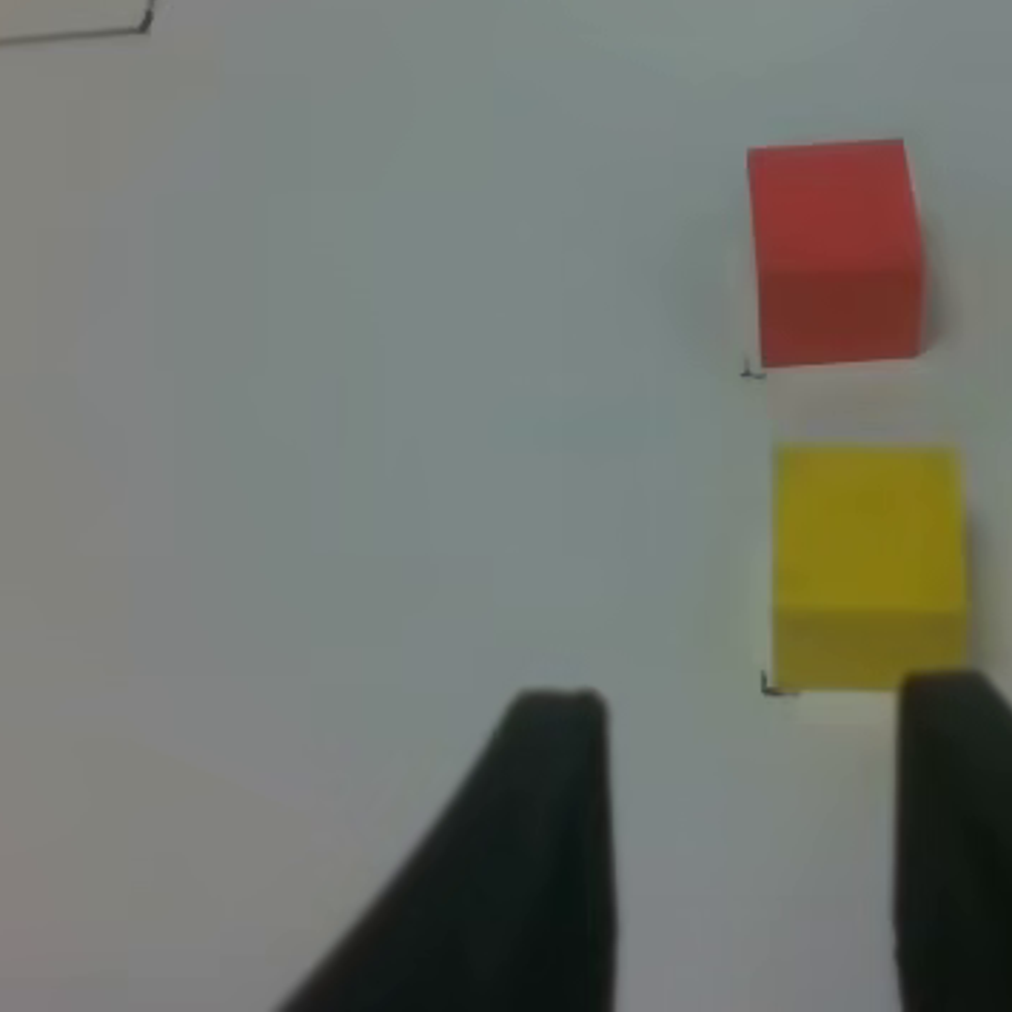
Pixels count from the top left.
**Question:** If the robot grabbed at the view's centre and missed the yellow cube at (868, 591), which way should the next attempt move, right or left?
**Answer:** Right.

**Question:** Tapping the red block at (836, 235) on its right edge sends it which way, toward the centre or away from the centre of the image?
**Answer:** Toward the centre.

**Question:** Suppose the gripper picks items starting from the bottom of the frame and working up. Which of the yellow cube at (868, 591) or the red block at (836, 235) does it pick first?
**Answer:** The yellow cube.

